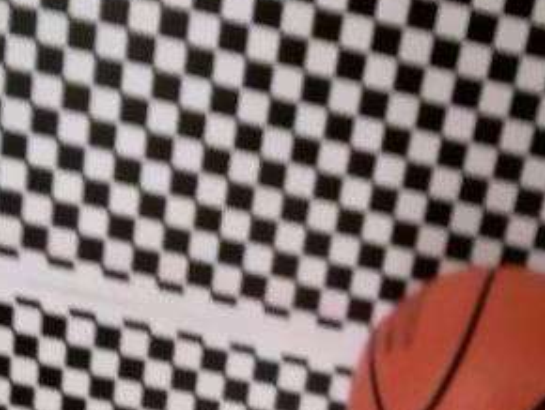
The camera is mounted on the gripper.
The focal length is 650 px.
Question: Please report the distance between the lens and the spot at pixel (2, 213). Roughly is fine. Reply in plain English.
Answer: That's 18 cm.

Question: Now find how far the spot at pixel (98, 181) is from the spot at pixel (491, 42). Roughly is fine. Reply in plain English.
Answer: Around 10 cm.

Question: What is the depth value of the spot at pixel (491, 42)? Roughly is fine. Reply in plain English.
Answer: Maybe 15 cm.

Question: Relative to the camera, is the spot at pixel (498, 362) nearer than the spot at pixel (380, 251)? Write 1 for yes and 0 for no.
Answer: 1

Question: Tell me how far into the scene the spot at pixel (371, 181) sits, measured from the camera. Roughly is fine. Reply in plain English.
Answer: Close to 16 cm.

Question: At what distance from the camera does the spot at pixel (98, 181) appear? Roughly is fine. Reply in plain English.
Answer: Around 17 cm.

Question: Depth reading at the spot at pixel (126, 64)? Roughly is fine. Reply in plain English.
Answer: 16 cm from the camera.

